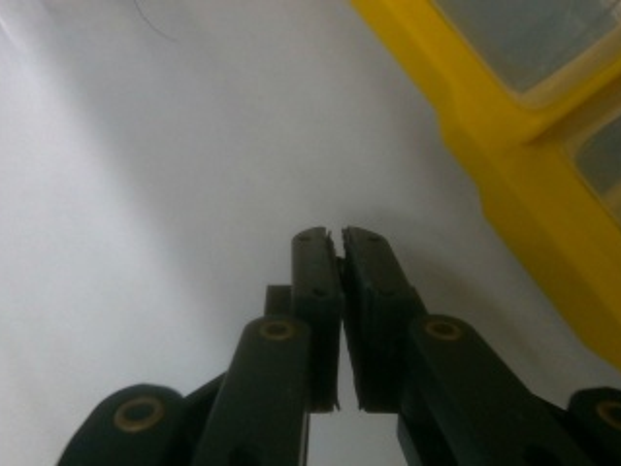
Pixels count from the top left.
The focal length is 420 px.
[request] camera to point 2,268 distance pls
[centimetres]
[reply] 12.6 centimetres
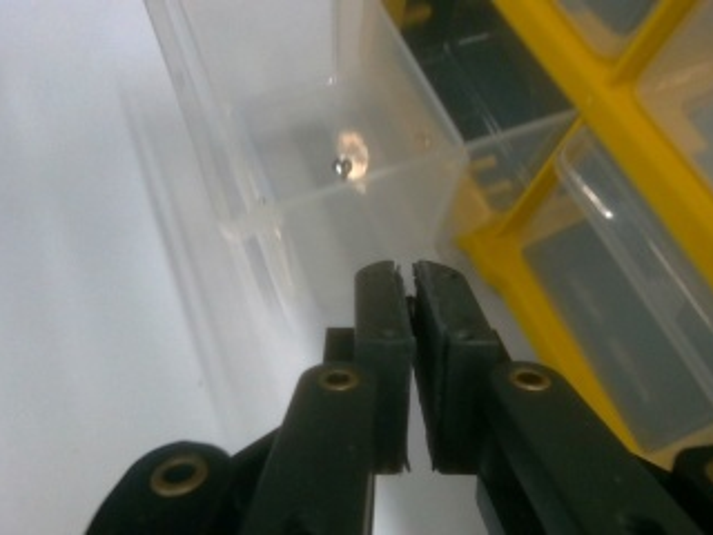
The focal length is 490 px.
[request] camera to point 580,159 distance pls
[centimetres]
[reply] 15.7 centimetres
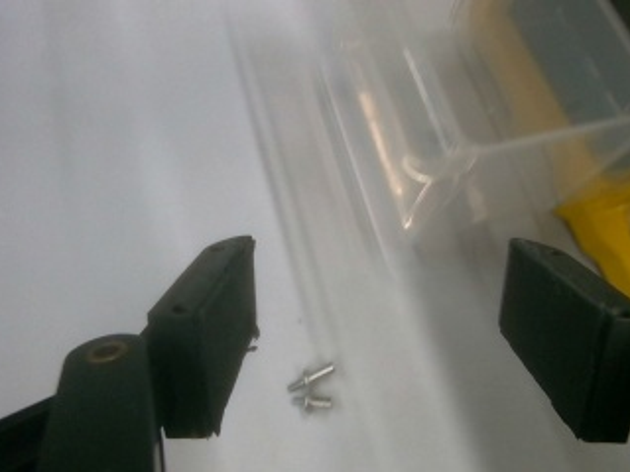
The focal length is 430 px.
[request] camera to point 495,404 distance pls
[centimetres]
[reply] 18.2 centimetres
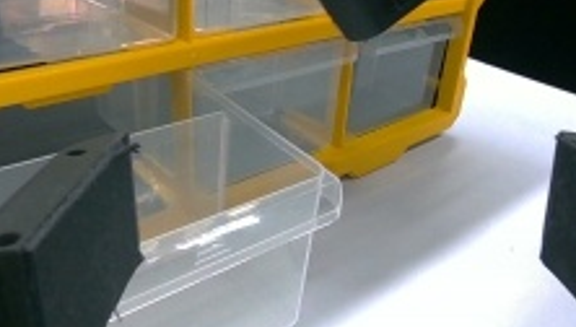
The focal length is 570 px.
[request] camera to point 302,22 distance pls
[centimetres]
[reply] 31.8 centimetres
